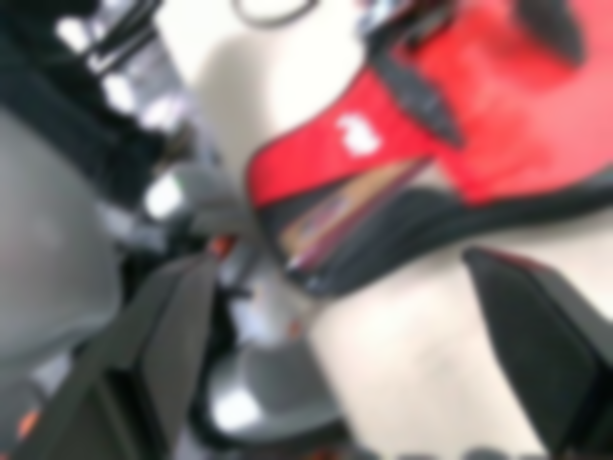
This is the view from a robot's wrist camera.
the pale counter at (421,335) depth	21 centimetres
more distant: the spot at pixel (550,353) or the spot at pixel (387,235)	the spot at pixel (387,235)
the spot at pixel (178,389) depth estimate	7 centimetres
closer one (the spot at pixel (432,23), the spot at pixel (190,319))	the spot at pixel (190,319)
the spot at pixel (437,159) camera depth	20 centimetres
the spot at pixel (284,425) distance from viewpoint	36 centimetres
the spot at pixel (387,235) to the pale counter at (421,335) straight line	6 centimetres
